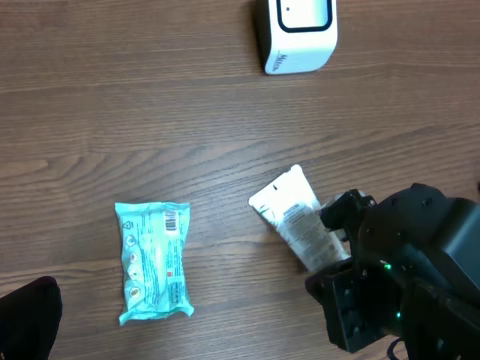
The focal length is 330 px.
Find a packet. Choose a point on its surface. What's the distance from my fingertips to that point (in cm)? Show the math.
Where the fingertips would meet: pixel (222, 296), depth ≈ 9.5 cm
Packet: pixel (154, 221), depth ≈ 36.8 cm
Forward = object depth − fingertip depth = 36.8 − 9.5 = 27.3 cm
Right of the fingertips ≈ -8.0 cm
Down from the fingertips ≈ 1.2 cm
Distance = √(forward² + right² + down²) = √(27.3² + (-8.0)² + 1.2²) = 28.5 cm
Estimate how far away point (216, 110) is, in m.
0.425
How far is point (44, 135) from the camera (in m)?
0.381
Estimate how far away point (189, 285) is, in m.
0.378
